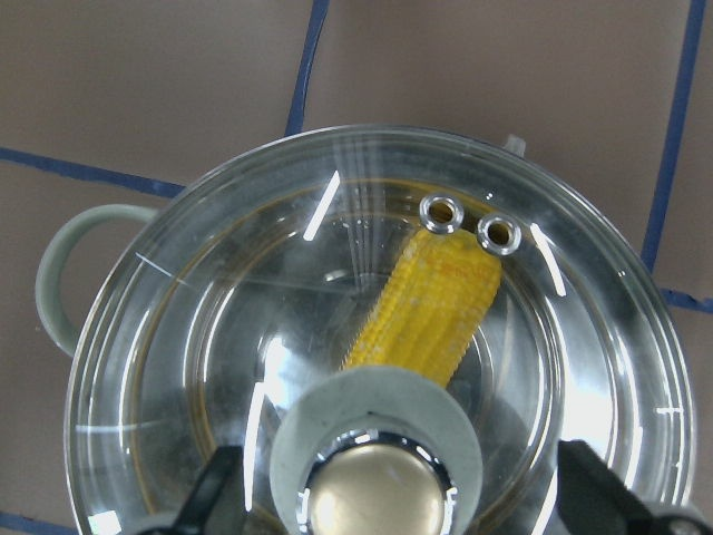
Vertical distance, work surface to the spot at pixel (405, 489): 196 mm
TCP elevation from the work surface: 177 mm
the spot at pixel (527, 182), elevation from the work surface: 129 mm
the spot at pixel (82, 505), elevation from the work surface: 142 mm
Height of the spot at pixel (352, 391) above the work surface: 170 mm
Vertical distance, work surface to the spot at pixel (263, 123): 0 mm
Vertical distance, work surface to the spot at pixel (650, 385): 128 mm
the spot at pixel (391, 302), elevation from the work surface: 90 mm
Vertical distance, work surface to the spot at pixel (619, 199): 0 mm
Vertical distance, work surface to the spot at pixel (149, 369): 115 mm
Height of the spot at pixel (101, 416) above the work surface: 131 mm
